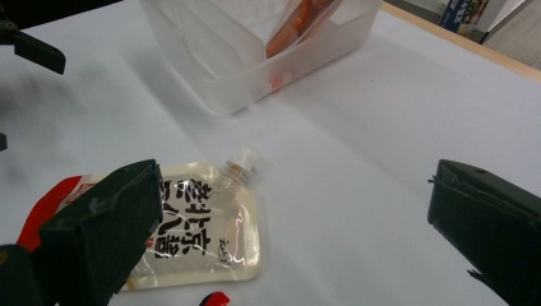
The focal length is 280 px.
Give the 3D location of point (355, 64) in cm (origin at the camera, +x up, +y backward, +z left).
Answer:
(10.0, -31.0, -9.7)

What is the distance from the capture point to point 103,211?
6.1cm

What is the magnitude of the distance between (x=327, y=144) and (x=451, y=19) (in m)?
1.471

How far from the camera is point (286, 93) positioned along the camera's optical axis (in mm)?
283

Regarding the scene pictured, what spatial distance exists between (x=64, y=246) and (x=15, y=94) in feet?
1.107

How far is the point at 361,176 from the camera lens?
22.4 centimetres

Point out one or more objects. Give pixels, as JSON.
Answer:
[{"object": "clear plastic bin", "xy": [255, 77]}]

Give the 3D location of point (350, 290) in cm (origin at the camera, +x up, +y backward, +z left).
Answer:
(-8.6, -17.4, -5.1)

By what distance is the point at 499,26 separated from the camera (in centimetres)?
145.2

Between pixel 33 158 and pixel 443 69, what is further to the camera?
pixel 443 69

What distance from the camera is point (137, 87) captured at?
0.295 metres

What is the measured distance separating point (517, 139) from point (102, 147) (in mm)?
372

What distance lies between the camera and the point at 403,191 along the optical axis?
215 millimetres

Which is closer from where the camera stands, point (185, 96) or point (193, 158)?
point (193, 158)

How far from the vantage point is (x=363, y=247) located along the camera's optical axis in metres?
0.190

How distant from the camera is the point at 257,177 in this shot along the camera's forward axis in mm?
226

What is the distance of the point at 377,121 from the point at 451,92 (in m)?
0.094
